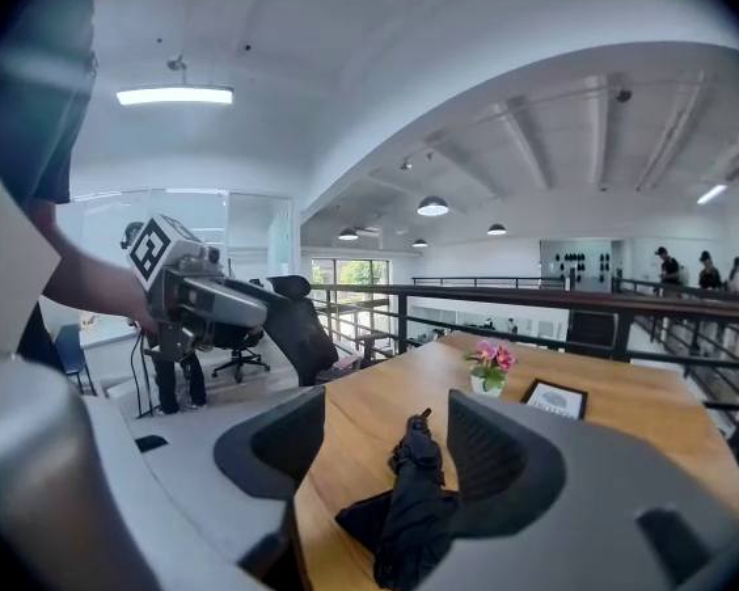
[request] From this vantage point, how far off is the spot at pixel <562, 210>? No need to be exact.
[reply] 3.58 metres
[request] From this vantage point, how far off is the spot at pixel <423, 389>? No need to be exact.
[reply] 0.49 metres
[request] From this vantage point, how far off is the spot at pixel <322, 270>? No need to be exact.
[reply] 5.96 metres
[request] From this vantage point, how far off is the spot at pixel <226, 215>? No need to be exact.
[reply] 2.40 metres
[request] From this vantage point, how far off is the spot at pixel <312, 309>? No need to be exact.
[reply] 1.43 metres
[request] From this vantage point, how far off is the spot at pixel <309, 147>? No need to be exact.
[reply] 2.74 metres
